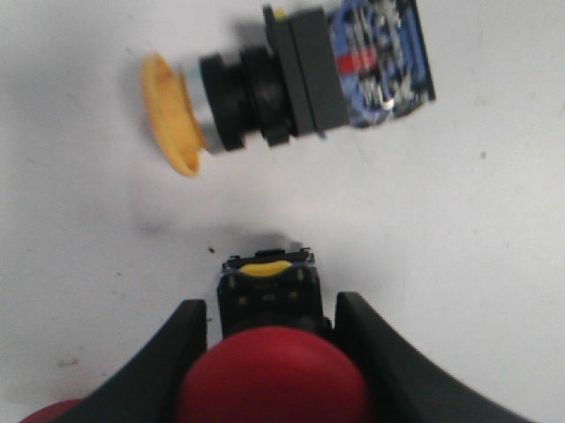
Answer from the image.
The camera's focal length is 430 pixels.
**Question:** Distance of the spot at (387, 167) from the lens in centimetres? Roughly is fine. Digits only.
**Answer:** 15

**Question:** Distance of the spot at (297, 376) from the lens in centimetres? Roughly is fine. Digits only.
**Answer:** 8

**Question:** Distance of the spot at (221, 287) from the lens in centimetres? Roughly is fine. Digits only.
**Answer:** 10

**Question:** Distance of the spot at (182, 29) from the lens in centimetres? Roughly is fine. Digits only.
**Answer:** 15

